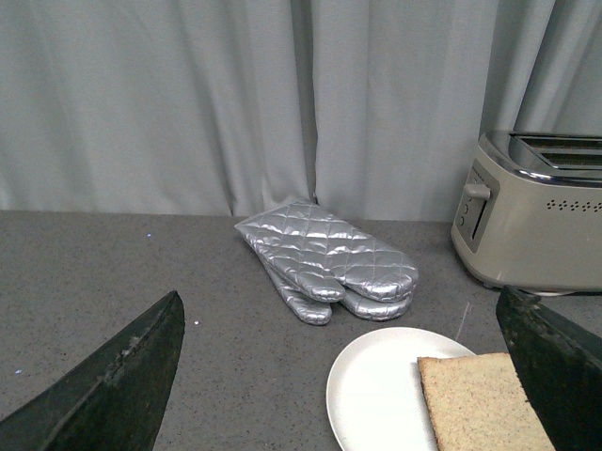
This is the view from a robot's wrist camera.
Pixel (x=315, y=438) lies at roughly 13.8 in from the camera.
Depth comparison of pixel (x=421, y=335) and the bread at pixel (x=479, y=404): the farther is pixel (x=421, y=335).
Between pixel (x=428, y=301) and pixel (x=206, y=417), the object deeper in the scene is pixel (x=428, y=301).
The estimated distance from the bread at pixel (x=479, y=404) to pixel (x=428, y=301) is 6.7 in.
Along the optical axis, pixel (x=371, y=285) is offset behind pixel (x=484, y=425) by 5.0 in.
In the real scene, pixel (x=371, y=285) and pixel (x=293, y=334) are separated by 4.6 in, point to point.
